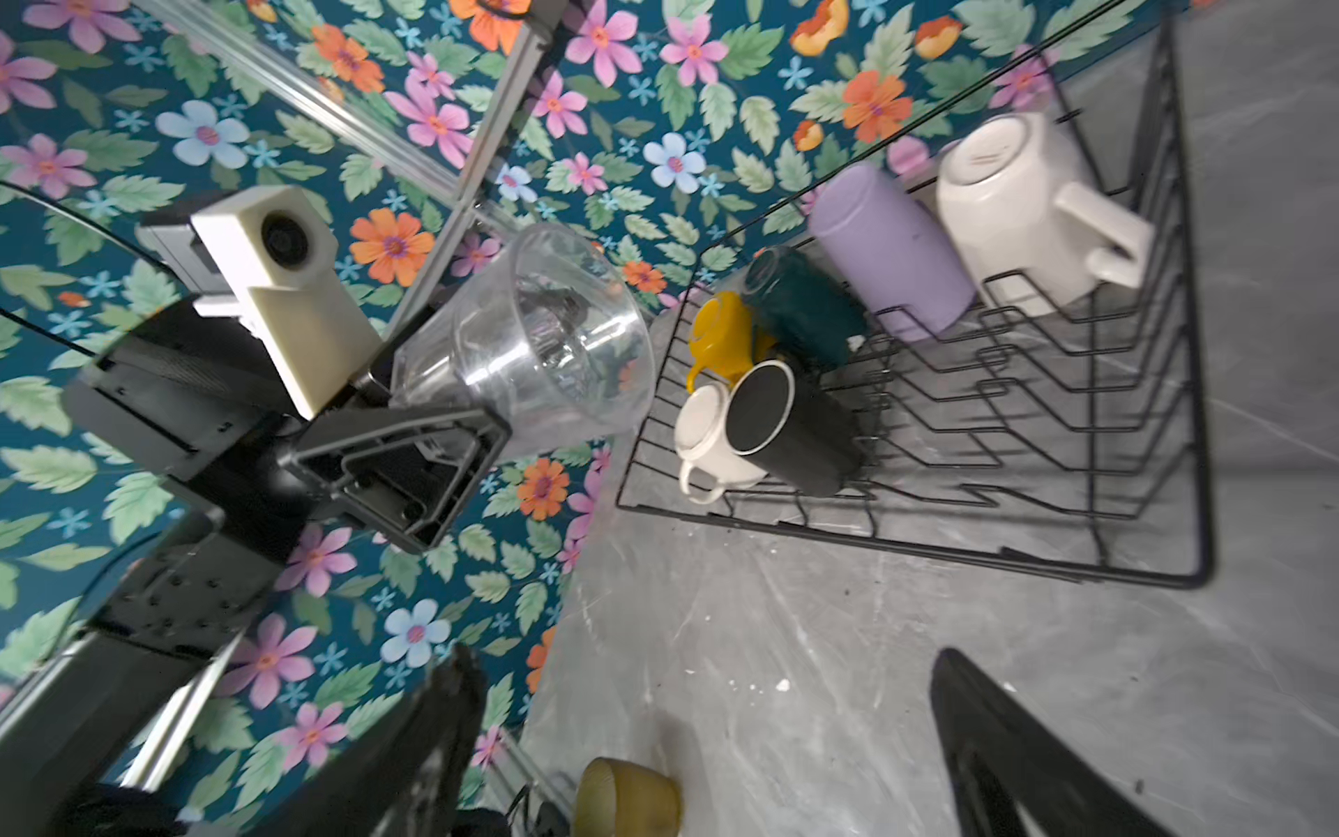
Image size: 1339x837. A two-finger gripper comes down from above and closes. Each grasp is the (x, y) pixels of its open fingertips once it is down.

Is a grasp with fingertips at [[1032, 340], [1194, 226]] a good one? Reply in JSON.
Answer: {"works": false, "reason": "slips"}

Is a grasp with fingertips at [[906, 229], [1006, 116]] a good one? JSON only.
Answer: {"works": false, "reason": "misses"}

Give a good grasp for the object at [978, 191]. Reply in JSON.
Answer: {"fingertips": [[946, 248], [1077, 130]]}

